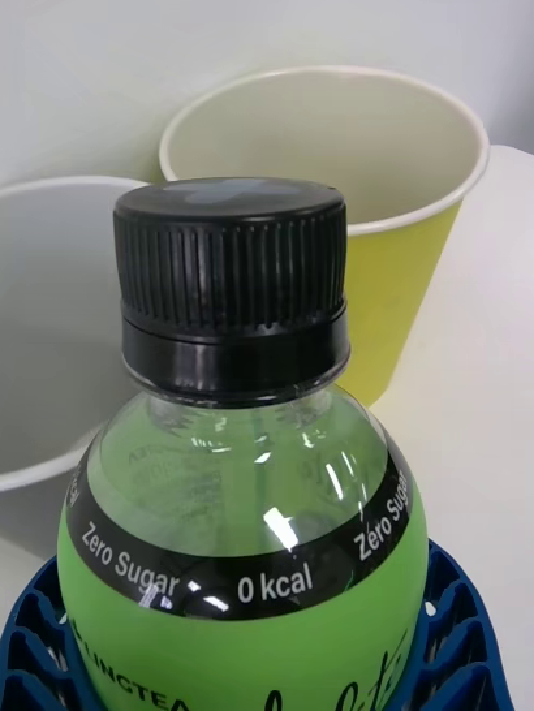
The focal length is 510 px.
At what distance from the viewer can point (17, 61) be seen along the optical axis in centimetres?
28.0

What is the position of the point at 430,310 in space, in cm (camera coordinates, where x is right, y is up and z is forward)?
(17.2, 4.7, 54.5)

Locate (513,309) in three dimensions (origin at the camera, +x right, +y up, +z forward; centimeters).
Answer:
(25.8, 4.8, 54.1)

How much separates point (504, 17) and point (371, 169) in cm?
35.0

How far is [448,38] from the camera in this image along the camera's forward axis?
1.785 ft

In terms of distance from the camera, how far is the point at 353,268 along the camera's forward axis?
290mm

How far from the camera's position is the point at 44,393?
40.1 centimetres

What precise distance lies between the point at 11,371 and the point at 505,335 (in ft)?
1.49

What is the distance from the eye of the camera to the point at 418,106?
1.227ft

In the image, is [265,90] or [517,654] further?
[265,90]

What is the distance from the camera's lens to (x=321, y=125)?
1.352ft

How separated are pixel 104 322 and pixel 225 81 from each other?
0.20 metres

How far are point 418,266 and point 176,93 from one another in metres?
0.21

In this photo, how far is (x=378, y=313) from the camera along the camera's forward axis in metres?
0.34

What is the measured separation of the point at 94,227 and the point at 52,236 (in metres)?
0.03

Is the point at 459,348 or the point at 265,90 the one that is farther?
the point at 459,348

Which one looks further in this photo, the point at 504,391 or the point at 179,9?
the point at 504,391

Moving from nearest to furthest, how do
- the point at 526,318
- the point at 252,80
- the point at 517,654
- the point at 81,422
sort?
1. the point at 517,654
2. the point at 252,80
3. the point at 81,422
4. the point at 526,318

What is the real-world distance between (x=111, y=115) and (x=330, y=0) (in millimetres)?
212

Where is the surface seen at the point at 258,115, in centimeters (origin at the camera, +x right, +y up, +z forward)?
(-0.7, 18.8, 39.9)

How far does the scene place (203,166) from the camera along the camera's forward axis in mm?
376

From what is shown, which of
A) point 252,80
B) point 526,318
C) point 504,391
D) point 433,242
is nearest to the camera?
point 433,242

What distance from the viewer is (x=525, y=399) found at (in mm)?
470
